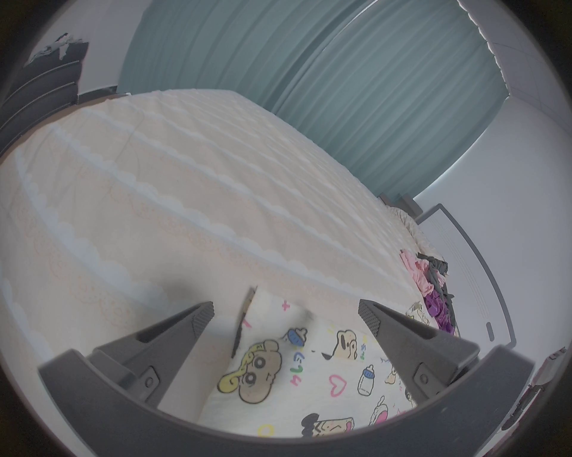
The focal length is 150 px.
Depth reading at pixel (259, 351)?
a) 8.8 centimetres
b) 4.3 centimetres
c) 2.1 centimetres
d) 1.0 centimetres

a

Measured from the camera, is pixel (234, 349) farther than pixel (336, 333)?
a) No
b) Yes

a

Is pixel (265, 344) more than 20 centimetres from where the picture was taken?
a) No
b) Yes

a

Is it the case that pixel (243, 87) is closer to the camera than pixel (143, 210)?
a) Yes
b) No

b

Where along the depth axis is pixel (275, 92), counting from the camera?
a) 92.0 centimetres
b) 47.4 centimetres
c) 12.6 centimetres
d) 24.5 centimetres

a

